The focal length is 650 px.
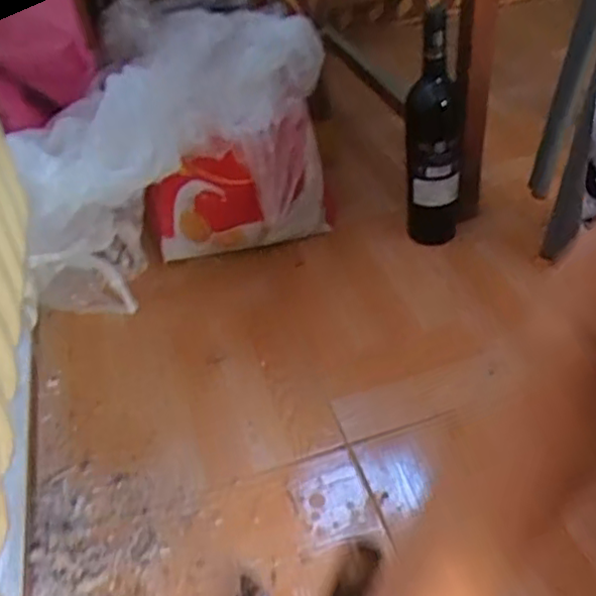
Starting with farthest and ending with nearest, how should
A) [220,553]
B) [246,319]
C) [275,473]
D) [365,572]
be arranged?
[246,319]
[275,473]
[220,553]
[365,572]

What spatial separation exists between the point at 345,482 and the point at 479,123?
546 millimetres

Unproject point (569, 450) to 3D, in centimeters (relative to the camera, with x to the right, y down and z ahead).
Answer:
(14.7, 8.3, 35.3)

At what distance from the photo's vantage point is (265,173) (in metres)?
0.82

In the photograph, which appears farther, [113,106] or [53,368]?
[53,368]

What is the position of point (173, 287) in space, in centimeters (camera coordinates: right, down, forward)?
(-18.1, -1.5, 94.6)

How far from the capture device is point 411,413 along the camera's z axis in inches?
28.26

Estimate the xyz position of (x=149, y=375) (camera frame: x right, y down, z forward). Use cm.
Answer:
(-18.8, 9.8, 82.0)

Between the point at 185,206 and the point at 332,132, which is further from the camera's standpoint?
the point at 332,132

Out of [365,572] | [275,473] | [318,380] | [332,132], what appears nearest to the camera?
[365,572]

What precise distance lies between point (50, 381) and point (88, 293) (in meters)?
0.17

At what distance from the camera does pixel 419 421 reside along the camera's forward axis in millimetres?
711

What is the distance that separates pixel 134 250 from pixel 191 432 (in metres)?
0.37

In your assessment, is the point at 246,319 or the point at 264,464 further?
the point at 246,319

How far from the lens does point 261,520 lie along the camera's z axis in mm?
640

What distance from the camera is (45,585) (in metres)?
0.60

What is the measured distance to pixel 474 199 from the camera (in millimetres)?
964

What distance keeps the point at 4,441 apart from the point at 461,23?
2.317 ft

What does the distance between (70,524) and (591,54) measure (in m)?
0.78

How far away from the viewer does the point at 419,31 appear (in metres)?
1.55

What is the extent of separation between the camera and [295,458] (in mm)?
699

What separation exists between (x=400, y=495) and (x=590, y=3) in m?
0.59

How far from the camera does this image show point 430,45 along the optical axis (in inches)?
30.30
